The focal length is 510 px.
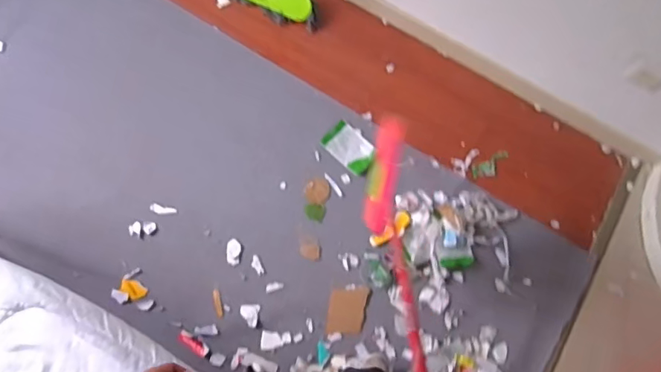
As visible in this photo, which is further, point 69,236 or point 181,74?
point 181,74

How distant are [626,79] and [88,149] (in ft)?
5.444

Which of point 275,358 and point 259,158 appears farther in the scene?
point 259,158

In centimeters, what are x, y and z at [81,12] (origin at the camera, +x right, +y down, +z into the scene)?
(-84.9, -59.3, 174.2)

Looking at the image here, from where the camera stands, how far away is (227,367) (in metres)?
1.468

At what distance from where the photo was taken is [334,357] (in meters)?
1.500

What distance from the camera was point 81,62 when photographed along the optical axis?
1715 millimetres

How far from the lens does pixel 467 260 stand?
5.138ft

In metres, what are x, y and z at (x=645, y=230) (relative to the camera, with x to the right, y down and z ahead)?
(0.993, 0.139, 1.609)

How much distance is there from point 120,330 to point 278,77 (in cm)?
93.3

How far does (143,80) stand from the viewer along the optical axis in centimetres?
171.4

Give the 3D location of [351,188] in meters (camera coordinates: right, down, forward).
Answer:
(0.067, 0.008, 1.618)

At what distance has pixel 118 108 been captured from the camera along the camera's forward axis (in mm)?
1681

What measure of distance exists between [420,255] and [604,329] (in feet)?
1.886

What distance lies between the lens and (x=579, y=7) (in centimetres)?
151.3

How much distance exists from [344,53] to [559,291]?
40.66 inches

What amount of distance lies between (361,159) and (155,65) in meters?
0.766

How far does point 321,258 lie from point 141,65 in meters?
0.887

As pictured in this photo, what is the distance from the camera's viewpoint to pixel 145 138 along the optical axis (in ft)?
5.368

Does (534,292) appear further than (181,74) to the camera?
No

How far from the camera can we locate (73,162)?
1.628 m
